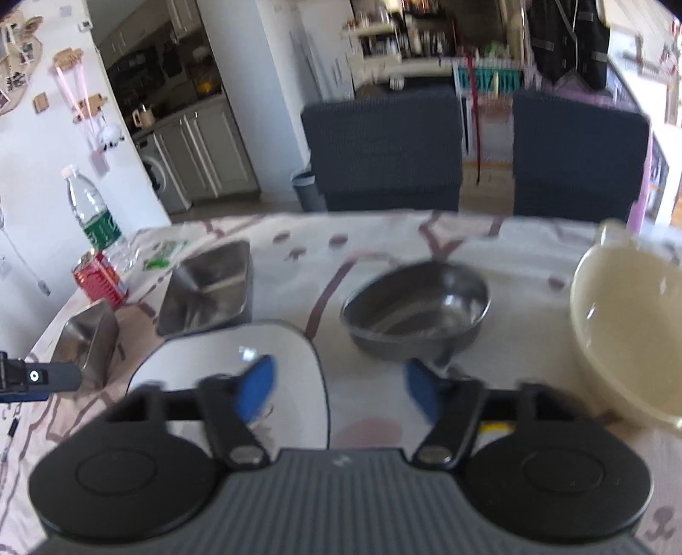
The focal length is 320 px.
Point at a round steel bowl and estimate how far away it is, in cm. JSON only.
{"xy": [425, 311], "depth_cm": 27.0}
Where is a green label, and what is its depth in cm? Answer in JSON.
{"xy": [102, 232], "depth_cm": 42.2}
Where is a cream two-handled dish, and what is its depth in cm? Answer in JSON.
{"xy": [612, 299], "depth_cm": 20.5}
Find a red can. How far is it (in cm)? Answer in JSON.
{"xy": [96, 276], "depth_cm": 36.5}
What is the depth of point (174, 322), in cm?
30.7
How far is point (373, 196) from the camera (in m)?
0.818
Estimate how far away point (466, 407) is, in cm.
7.3
